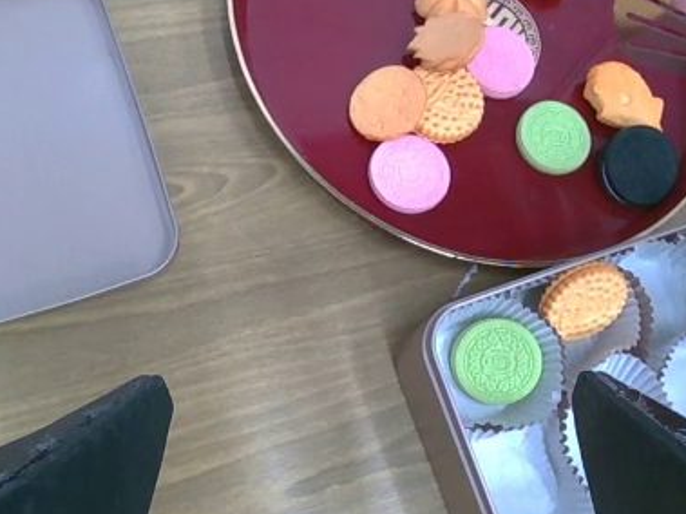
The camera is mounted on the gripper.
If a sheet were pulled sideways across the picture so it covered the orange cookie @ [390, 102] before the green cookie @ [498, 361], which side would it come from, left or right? left
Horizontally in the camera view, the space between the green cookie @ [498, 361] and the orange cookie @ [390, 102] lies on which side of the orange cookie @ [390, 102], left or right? right
